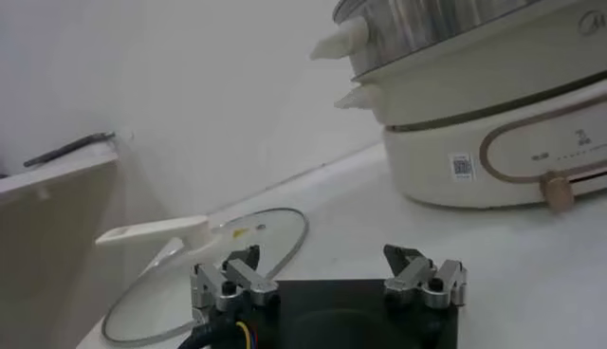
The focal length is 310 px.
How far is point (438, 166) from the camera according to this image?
0.28m

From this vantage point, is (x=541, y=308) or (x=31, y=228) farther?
(x=31, y=228)

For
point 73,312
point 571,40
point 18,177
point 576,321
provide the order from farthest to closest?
point 73,312
point 18,177
point 571,40
point 576,321

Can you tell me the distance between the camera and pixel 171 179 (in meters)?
0.71

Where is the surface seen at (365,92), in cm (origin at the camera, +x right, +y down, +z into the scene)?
(6.0, -8.5, 30.4)

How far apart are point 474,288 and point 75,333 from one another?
0.96 metres

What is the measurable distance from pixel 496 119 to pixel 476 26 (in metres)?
0.07

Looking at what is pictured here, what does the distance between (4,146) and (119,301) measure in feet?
1.65

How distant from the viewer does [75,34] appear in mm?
617

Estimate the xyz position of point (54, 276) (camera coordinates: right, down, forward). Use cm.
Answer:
(-59.9, 23.2, 74.4)

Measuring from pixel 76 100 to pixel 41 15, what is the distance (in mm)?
163

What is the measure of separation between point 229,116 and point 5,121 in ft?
1.53

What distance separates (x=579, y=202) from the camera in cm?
24.1

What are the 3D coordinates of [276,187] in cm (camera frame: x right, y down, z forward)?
(-6.2, 1.7, 71.3)

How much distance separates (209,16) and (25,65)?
1.264 feet

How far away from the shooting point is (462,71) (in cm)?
23.2

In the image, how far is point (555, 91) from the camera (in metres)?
0.21

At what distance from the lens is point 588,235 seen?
0.21m

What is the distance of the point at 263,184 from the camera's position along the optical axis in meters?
0.72

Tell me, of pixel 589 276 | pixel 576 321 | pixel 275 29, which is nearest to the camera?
pixel 576 321

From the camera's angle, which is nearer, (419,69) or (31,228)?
(419,69)

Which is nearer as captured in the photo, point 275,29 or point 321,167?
point 275,29

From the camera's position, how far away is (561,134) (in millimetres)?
216
